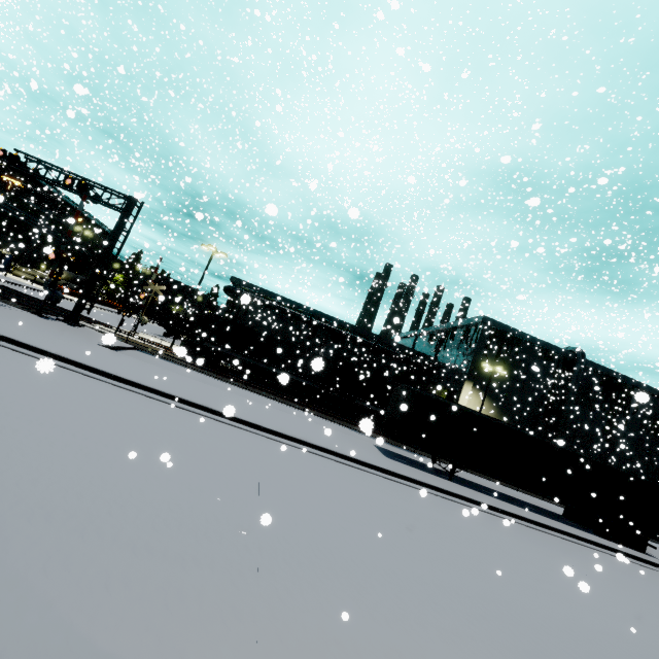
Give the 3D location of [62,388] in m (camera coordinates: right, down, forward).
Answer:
(-7.27, 1.61, 8.96)

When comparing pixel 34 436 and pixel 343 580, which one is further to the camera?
pixel 34 436

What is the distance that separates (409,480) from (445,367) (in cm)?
3320

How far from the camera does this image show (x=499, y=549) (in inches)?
382

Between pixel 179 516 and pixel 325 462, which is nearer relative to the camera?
pixel 179 516

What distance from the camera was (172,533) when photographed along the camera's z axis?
4699mm

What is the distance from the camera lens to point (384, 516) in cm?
874

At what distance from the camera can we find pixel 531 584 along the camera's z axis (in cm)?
797

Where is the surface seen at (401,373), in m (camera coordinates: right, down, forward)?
(8.43, 5.15, 38.81)

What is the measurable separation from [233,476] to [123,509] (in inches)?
116

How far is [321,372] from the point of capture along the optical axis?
1101 inches

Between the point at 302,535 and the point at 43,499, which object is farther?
the point at 302,535

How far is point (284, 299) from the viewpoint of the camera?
148 ft

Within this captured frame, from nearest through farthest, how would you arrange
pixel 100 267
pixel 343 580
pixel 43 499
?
pixel 43 499 < pixel 343 580 < pixel 100 267

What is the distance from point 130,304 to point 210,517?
637 inches

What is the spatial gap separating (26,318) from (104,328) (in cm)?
783

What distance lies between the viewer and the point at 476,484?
18.6 meters

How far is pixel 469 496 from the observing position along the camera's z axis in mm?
14094

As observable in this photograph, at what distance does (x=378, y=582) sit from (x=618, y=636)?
5917 mm

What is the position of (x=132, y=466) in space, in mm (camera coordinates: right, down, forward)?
(-3705, 2583, 6191)

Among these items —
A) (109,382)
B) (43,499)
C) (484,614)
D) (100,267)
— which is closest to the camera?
(43,499)

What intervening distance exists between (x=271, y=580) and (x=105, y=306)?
70168 mm

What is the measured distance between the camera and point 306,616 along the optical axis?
13.5 feet
